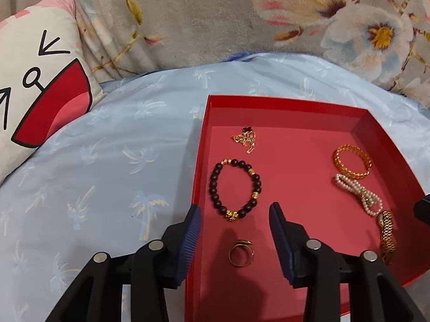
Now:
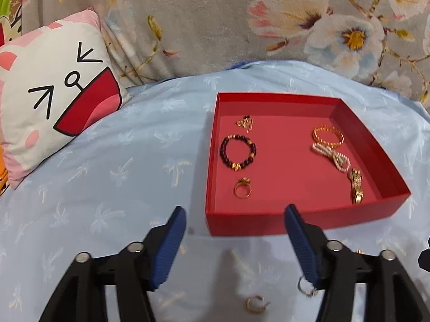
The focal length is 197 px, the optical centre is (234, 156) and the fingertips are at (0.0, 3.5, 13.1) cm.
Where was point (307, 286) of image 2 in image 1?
out of view
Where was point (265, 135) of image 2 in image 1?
[272, 155]
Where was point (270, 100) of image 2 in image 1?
[279, 107]
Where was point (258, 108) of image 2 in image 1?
[262, 117]
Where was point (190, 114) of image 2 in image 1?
[171, 122]
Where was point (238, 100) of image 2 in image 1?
[236, 106]
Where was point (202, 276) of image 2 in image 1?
out of view
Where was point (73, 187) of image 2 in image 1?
[30, 221]
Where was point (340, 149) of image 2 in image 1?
[367, 181]
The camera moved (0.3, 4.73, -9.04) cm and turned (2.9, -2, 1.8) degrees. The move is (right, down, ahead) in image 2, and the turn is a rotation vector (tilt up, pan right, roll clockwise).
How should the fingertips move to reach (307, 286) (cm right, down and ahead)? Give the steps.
In image 1: out of view, so can't triangulate
Estimated depth ≈ 14.5 cm
Right of the camera ≈ 6.9 cm
Down from the camera ≈ 12.2 cm
From the fingertips = (right, down, depth) − fingertips = (6.9, 12.2, 14.5) − (0.0, 3.5, 13.1) = (6.9, 8.7, 1.4) cm
Is that point where the fingertips would close? no
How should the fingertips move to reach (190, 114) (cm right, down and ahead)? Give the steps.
In image 1: (171, 122)
Lens distortion: small
Without the rotation = (171, 122) rotated by (-2.9, 2, -1.8) degrees = (178, 134)
Parallax in y = 134 − 114 = 20 px
Pixels from centre = 134 − 156 = -22 px
Depth = (focal length × move down − pixels from centre × move ahead) / parallax = (197 × 4.73 − (-22) × (-9.04)) / 20 = (931.81 − 198.88) / 20 = 732.93 / 20 = 36.6 cm
Right of the camera ≈ -8.4 cm
Down from the camera ≈ -8.1 cm
From the fingertips = (right, down, depth) − fingertips = (-8.4, -8.1, 36.6) − (0.0, 3.5, 13.1) = (-8.4, -11.6, 23.5) cm
Is that point where the fingertips would close? no
